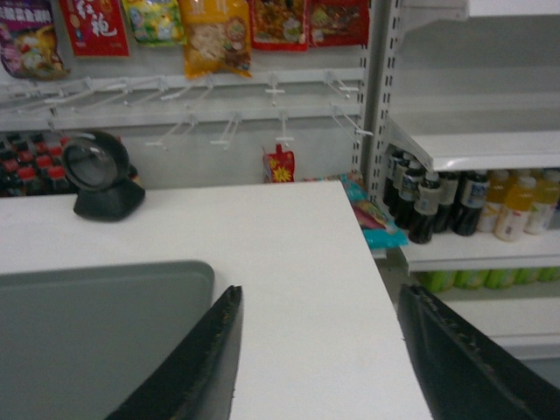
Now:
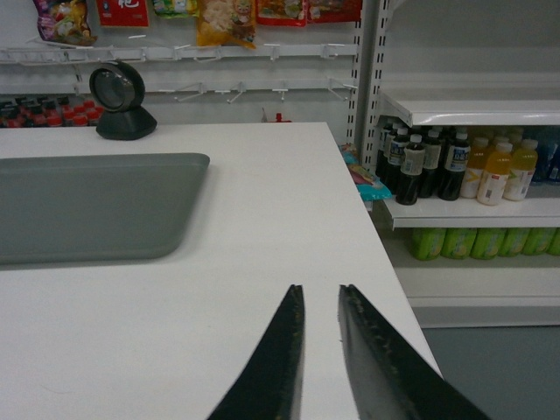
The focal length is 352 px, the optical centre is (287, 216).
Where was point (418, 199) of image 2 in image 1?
[433, 236]
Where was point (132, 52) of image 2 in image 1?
[112, 84]
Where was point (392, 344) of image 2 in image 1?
on the gripper
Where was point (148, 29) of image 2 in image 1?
[129, 58]
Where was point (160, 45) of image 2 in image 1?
[144, 74]
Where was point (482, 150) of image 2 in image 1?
[502, 183]
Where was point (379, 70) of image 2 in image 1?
[387, 94]
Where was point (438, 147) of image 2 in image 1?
[455, 182]
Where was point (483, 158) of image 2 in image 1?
[503, 193]
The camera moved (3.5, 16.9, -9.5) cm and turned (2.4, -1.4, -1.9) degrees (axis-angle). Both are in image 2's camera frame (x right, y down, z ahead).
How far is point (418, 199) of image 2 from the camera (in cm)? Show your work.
Match in image 1: (433, 236)
Lens distortion: small
Without the rotation = (433, 236) rotated by (-2.4, 1.4, 1.9) degrees = (443, 256)
Shift in y = 256 - 199 = 57 px
Pixels from centre = 256 - 216 = 40 px
Depth = (focal length * move down - pixels from centre * move ahead) / shift = (352 * 16.9 - 40 * (-9.5)) / 57 = (5948.8 - (-380)) / 57 = 6328.8 / 57 = 111.0 cm
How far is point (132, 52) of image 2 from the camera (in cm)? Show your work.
Match in image 1: (112, 84)
Lens distortion: small
Without the rotation = (112, 84) rotated by (-2.4, 1.4, 1.9) degrees = (129, 97)
Shift in y = 97 - 52 = 45 px
Pixels from centre = 97 - 216 = -119 px
Depth = (focal length * move down - pixels from centre * move ahead) / shift = (352 * 16.9 - (-119) * (-9.5)) / 45 = (5948.8 - 1130.5) / 45 = 4818.3 / 45 = 107.1 cm
